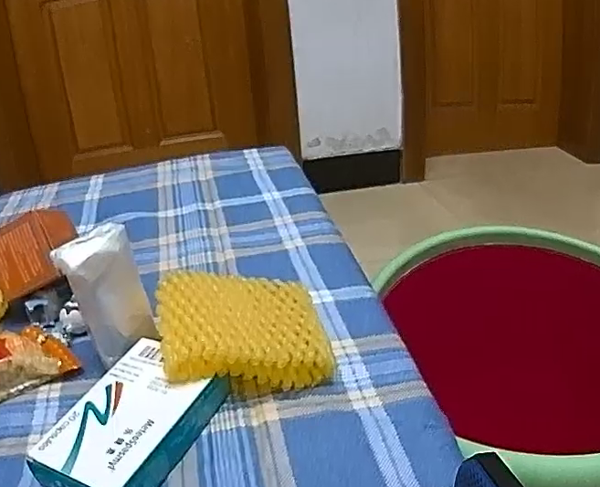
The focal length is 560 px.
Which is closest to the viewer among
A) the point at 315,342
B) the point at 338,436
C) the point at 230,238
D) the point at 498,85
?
the point at 338,436

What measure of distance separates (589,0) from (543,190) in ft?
2.730

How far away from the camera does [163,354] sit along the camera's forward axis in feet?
0.788

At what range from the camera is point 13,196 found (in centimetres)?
51.6

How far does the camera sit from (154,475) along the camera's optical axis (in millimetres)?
204

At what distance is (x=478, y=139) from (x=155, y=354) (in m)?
2.153

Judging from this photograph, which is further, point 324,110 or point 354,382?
point 324,110

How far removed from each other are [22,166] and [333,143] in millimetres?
1036

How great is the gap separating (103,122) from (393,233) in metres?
1.034

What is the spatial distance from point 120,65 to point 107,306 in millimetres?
1701

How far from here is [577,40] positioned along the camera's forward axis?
2.026m

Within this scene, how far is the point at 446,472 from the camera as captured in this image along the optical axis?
20.9cm

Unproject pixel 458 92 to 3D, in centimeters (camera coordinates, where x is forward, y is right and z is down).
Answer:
(208.7, 62.5, -58.7)

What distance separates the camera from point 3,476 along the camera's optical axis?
0.208 metres

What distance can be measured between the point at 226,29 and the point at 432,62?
768 mm

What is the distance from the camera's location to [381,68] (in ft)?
5.771

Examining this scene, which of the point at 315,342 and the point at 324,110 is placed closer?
the point at 315,342

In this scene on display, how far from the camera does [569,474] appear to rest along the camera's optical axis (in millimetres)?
212

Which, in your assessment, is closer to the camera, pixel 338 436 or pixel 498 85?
pixel 338 436

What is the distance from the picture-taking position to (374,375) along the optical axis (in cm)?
26.5

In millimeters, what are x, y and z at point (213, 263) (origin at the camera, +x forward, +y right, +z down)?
(366, -57, 13)

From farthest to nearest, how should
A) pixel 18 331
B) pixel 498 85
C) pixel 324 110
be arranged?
1. pixel 498 85
2. pixel 324 110
3. pixel 18 331

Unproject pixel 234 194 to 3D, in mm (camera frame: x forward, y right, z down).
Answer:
(466, -54, -41)
